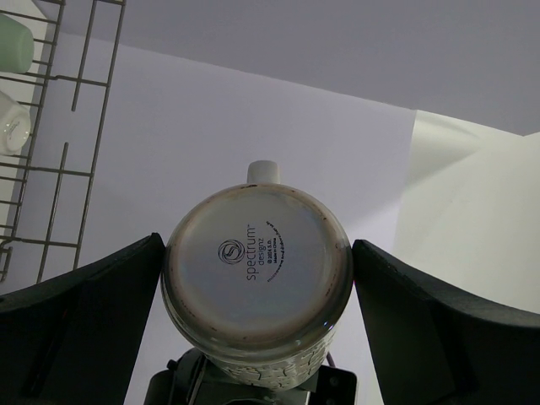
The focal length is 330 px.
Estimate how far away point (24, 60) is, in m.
0.388
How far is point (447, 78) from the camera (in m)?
0.682
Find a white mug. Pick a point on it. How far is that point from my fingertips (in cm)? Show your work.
Where the fingertips would meet: at (255, 244), depth: about 14.9 cm
White mug: at (257, 274), depth: about 13.3 cm
Ahead = object depth - fingertip depth = 13.3 - 14.9 = -1.6 cm
Right of the fingertips: about 0.1 cm
Down from the fingertips: about 1.0 cm
Straight-line distance = sqrt(ahead^2 + right^2 + down^2) = sqrt((-1.6)^2 + 0.1^2 + 1.0^2) = 1.9 cm
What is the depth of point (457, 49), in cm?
58.1
